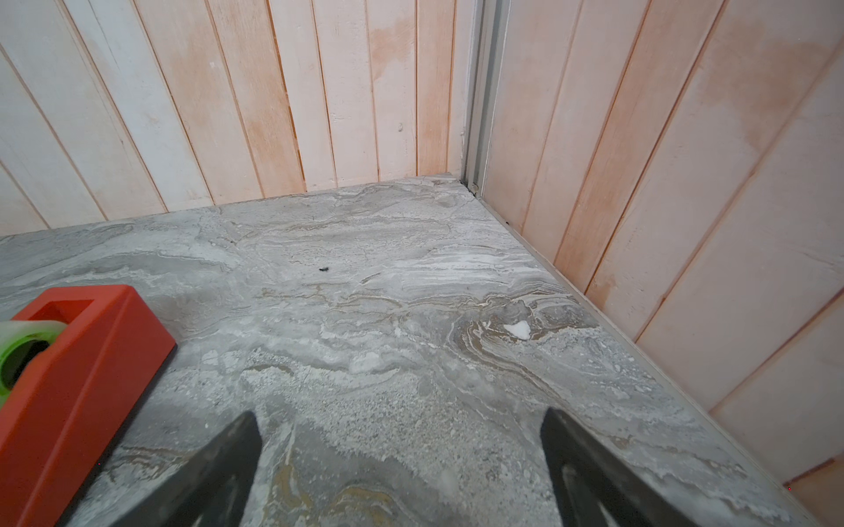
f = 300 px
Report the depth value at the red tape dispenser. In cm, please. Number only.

17.1

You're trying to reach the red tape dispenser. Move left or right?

left

